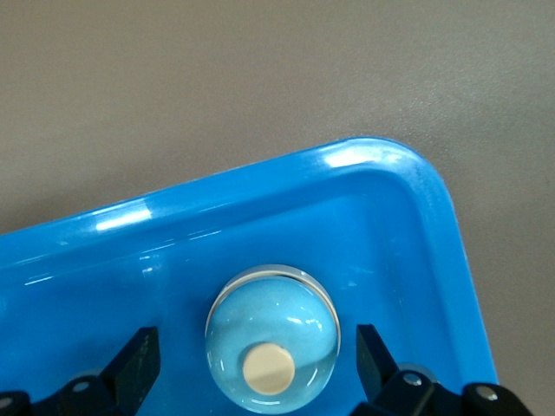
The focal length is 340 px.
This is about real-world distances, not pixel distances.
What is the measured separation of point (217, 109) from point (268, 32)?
0.046 metres

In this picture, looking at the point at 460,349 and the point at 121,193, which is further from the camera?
the point at 121,193

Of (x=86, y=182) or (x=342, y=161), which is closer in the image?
(x=342, y=161)

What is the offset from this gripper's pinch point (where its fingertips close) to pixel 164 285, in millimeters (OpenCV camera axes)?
(-48, -21, 7)

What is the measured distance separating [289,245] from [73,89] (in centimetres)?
13.7

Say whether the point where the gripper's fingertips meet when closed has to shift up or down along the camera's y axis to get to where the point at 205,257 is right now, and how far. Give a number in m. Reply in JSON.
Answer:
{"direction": "up", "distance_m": 0.035}

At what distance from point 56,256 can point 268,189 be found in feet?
0.311

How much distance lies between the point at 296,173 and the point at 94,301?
126mm

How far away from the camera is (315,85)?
16.8 centimetres

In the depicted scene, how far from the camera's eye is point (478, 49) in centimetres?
16.4

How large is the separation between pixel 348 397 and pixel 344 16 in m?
0.191

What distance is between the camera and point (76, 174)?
0.174m

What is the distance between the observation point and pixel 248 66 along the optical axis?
168 millimetres

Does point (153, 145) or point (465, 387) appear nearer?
point (465, 387)

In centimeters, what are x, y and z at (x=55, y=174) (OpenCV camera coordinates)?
(-11.8, -1.8, 17.4)

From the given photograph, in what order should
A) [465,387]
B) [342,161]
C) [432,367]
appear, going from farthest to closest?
[432,367]
[342,161]
[465,387]

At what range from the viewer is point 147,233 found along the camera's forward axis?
14.8 centimetres

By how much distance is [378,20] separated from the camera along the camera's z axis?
0.165 meters

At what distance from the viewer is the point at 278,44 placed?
16.7 centimetres

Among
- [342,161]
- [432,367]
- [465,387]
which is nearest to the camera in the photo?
[465,387]

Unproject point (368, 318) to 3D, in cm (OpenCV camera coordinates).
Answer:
(4.4, 5.4, 16.7)

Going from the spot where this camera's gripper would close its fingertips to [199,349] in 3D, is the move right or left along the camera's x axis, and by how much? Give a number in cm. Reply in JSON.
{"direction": "left", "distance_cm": 3.0}

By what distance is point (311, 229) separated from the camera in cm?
16.7

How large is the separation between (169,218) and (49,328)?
10.3cm

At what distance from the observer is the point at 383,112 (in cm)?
16.7

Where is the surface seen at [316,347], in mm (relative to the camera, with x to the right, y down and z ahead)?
(15, 56, 136)

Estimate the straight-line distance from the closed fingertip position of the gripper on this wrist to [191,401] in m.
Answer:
0.055
